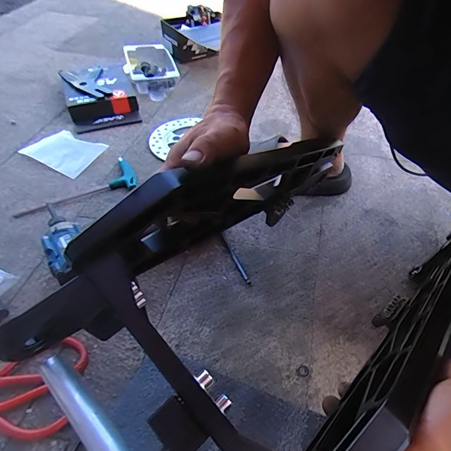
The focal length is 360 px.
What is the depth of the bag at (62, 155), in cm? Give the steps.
Edges: (18, 152), (108, 145)
Real size ≈ 17.6 cm
Size in pixels = √((108 − 18)² + (152 − 145)²) = 90 px
Distance = focal length × real size ÷ size in pixels = 360 × 17.6 ÷ 90 = 70.4 cm
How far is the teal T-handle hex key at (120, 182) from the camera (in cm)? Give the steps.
Edges: (15, 218), (125, 159)
Real size ≈ 21.7 cm
Size in pixels = √((125 − 15)² + (218 − 159)²) = 125 px
Distance = focal length × real size ÷ size in pixels = 360 × 21.7 ÷ 125 = 62.5 cm
